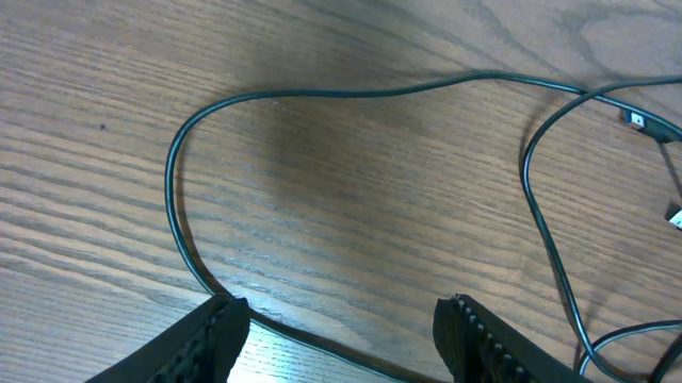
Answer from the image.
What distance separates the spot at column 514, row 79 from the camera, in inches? 9.5 in
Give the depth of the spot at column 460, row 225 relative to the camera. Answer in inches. 9.1 in
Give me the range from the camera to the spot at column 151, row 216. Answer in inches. 8.1 in
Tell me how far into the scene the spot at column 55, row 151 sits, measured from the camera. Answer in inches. 7.9 in
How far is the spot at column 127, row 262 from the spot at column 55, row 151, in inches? 3.0 in
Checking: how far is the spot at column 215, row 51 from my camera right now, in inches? 8.5 in
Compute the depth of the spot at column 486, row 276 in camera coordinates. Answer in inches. 9.2 in
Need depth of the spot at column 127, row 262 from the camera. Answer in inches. 8.0 in
